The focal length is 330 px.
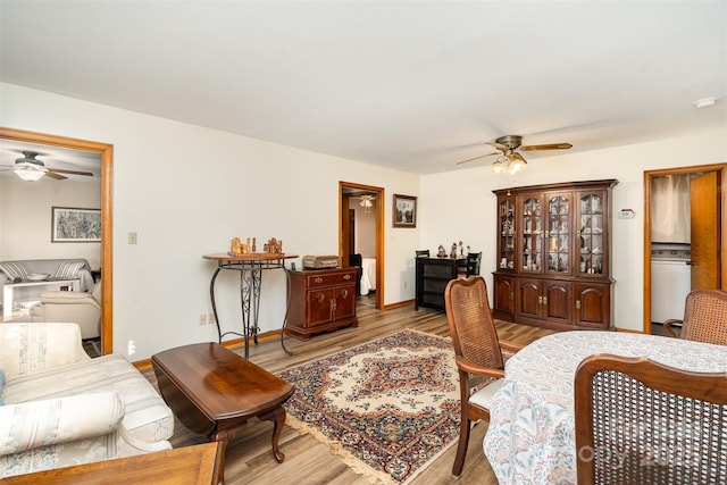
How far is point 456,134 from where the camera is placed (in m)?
3.80

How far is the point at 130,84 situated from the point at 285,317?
271 centimetres

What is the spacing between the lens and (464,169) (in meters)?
5.75

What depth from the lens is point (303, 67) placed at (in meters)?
2.30

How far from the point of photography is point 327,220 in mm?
4855

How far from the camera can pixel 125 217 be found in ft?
10.2

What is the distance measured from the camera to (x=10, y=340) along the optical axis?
2049 mm

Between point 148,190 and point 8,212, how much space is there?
452 cm

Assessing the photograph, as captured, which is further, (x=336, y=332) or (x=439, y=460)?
(x=336, y=332)

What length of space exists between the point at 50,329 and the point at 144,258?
1118 mm

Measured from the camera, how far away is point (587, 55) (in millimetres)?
2129

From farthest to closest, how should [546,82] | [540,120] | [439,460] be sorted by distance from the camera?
[540,120] > [546,82] > [439,460]

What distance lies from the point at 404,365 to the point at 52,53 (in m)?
3.61

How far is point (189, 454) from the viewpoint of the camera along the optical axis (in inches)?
33.1

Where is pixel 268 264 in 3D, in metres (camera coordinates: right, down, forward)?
(-1.12, 0.25, 3.92)

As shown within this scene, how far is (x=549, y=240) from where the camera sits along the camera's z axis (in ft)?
15.2

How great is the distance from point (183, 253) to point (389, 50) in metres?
2.81

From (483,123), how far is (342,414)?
2989mm

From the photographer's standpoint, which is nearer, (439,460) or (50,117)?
(439,460)

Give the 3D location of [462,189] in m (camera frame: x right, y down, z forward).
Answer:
(1.74, -0.94, 5.82)

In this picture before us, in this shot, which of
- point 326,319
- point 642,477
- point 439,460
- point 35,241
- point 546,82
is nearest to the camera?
point 642,477

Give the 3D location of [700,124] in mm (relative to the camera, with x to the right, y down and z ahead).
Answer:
(3493, -1225, 3445)

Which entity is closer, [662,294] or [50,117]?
[50,117]
